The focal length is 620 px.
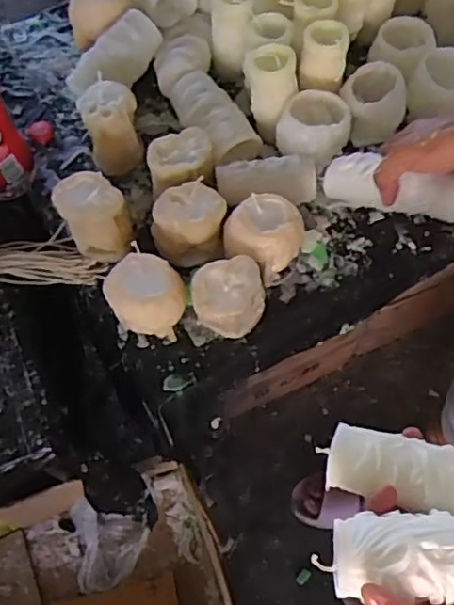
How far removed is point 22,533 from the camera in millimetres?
1117

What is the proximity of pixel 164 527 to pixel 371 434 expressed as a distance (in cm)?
72.6

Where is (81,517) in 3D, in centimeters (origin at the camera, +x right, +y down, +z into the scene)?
(-26.2, 38.7, 110.2)

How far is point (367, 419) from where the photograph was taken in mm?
1372

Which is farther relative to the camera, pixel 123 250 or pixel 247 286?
pixel 123 250

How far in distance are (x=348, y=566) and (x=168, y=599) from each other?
29.37 inches

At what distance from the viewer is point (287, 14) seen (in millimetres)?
734

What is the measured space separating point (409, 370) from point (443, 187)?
853 millimetres

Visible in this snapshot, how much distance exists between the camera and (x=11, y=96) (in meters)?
0.847

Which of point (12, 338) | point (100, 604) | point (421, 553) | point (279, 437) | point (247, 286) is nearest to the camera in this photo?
point (421, 553)

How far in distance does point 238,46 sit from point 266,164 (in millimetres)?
188

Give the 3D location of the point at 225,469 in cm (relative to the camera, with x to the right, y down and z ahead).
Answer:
(-0.3, 35.9, 131.1)

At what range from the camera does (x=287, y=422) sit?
136.5 centimetres

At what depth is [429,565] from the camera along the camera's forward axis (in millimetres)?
371

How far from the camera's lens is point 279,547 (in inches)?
48.82

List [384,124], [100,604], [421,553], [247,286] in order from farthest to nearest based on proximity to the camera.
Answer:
1. [100,604]
2. [384,124]
3. [247,286]
4. [421,553]

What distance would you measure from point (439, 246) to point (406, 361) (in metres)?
0.745

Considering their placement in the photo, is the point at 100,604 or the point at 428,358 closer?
the point at 100,604

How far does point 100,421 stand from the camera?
4.736ft

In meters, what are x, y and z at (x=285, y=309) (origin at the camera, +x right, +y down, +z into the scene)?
(0.063, 0.007, 0.664)

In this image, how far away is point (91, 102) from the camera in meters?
0.715

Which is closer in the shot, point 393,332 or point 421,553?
point 421,553

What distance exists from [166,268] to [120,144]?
201mm
